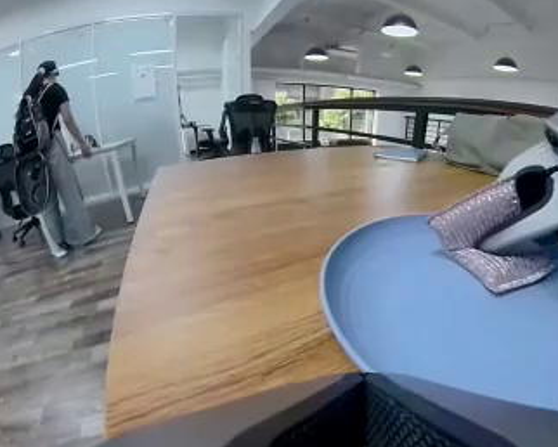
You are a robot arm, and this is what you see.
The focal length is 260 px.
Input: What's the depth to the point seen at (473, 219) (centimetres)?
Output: 18.3
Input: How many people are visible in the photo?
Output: One person.
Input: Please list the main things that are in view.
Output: In view are a wooden table, a blue plate, a shiny pinkish item, a grey-green fabric item, office chairs, a white table, hanging lamps and a person wearing a backpack.
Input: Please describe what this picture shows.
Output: The picture shows a bright office-like room in which a wooden table holds a blue plate with a shiny pinkish item at its edge, while someone with a backpack stands at a white table in the background.
